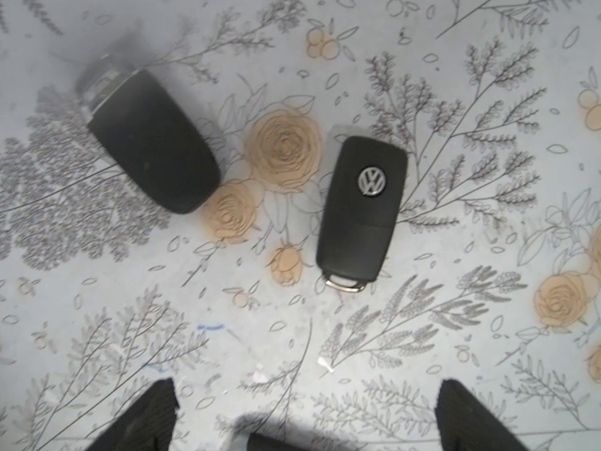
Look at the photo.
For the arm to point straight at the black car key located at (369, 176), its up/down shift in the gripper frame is 35 millimetres up.
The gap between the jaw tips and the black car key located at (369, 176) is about 91 millimetres.
